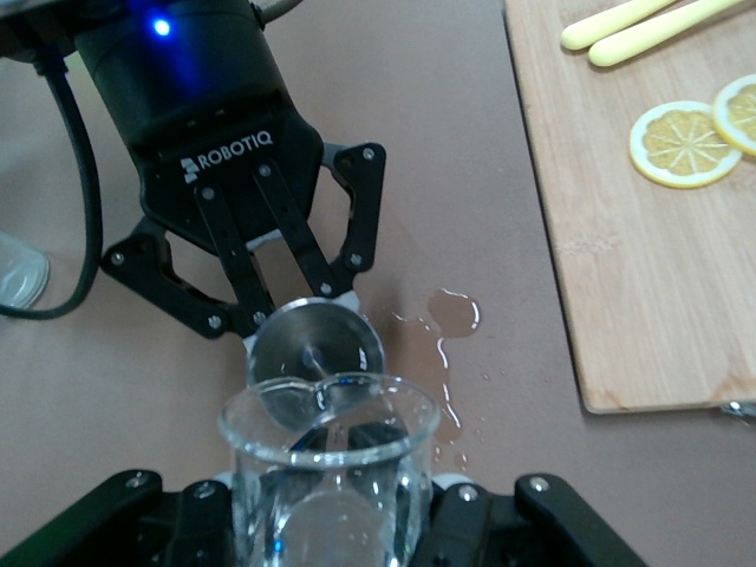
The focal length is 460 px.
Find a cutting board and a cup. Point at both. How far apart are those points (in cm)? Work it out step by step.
Cutting board: at (655, 260), depth ≈ 24.9 cm
Cup: at (332, 487), depth ≈ 11.0 cm
Difference in the image plane ≈ 17.3 cm
Depth difference = 24.9 − 11.0 = 13.9 cm
Total distance = √(difference in the image plane² + depth difference²) = √(17.3² + 13.9²) = 22.2 cm
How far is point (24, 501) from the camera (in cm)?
34.0
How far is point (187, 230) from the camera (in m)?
0.19
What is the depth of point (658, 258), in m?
0.25
